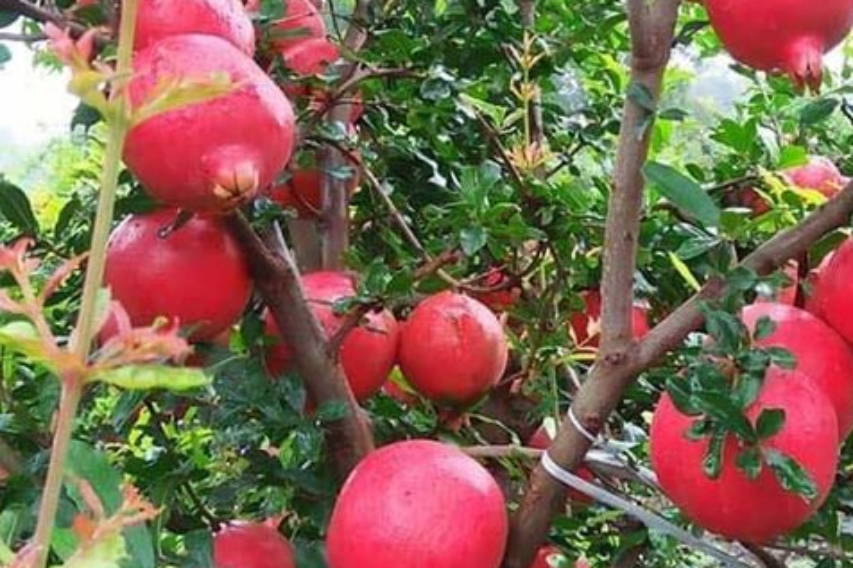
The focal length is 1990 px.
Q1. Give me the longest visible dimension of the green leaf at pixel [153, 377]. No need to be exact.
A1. 0.04m.

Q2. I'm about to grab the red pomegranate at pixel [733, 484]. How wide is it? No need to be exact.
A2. 0.09m.

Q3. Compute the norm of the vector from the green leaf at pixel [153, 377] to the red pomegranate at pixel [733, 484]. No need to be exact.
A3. 0.43m.

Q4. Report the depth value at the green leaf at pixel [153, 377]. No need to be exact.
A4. 0.68m.

